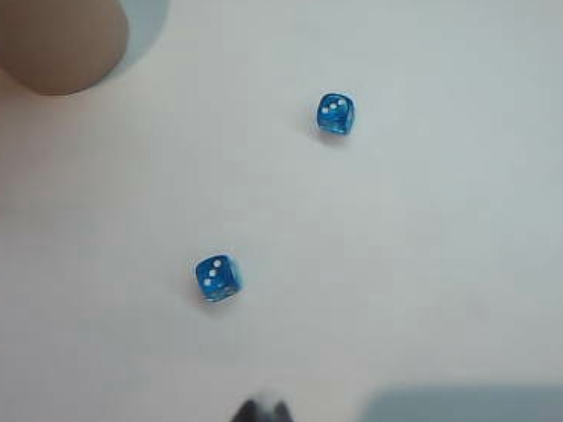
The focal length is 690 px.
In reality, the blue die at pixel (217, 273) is 13mm wide.
